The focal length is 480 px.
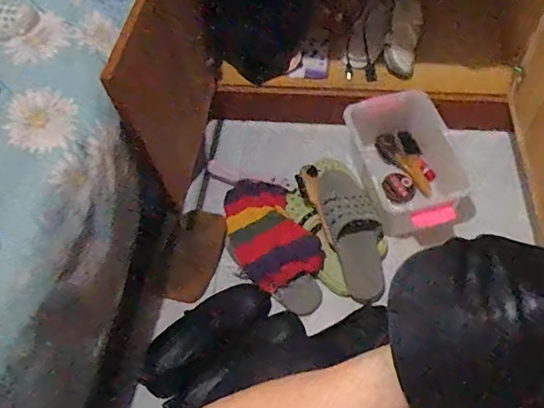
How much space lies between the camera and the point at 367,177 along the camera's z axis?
0.94 meters

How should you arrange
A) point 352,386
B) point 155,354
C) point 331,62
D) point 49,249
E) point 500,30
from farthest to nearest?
point 331,62 > point 500,30 > point 155,354 > point 49,249 > point 352,386

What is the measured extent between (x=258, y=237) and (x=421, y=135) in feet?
1.43

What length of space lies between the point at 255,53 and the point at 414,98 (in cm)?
37.6

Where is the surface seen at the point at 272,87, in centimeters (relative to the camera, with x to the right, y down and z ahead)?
(0.0, -27.7, 113.8)

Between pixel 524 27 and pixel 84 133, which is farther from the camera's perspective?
pixel 524 27

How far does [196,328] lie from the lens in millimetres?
919

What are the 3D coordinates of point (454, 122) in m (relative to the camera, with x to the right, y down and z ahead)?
(0.414, -0.185, 1.073)

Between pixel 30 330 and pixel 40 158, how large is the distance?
23.9cm

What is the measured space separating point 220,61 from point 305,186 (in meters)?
0.34

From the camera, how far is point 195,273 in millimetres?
993

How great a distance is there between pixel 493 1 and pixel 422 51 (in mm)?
172

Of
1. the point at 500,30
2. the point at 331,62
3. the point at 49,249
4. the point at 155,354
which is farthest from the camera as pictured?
the point at 331,62

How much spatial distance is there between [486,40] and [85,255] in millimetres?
892

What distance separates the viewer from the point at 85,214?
27.26 inches

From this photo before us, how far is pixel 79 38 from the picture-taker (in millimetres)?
819

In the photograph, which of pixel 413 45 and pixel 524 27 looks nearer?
pixel 524 27

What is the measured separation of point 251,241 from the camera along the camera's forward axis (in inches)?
39.62

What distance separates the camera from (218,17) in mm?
973

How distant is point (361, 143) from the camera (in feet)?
3.42

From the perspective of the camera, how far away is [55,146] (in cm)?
69.8

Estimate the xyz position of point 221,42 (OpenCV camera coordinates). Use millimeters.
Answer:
(-107, -342, 1016)

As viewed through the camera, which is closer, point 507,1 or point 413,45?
point 507,1
